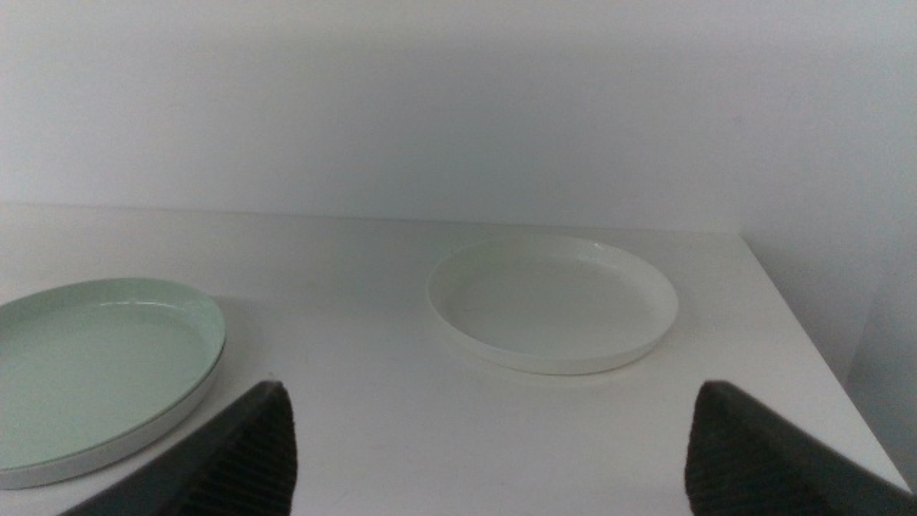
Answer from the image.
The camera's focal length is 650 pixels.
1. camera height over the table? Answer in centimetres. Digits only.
26.4
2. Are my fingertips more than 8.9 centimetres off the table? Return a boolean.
true
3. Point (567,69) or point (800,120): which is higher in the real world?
point (567,69)
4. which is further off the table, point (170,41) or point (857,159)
point (170,41)
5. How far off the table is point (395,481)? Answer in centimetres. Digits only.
0.0
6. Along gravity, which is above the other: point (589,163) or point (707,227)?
point (589,163)
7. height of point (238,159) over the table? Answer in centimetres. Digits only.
5.0
